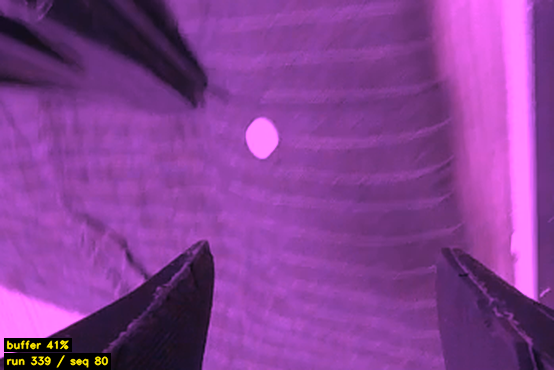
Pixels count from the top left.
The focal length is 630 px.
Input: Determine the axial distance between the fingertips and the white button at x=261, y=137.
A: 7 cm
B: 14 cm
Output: A
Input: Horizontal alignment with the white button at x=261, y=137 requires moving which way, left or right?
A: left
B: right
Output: A
